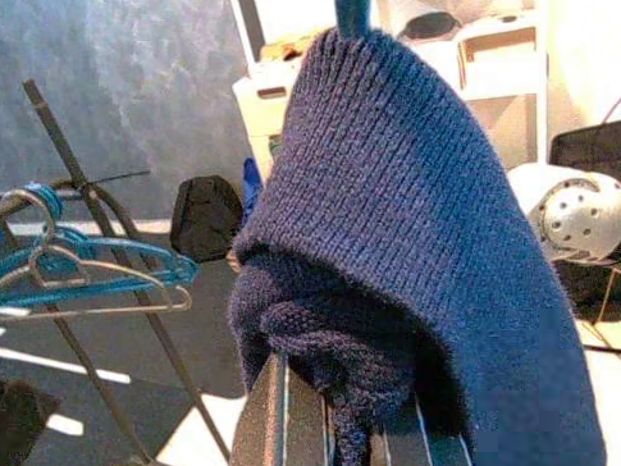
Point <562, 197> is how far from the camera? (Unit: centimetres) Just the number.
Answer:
31.9
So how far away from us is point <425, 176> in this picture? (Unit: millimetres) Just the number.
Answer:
77
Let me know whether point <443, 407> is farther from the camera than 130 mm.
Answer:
no
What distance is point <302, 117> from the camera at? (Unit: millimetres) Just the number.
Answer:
81
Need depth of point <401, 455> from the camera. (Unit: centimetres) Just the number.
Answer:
6.9
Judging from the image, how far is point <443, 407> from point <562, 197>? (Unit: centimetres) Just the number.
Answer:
28.0
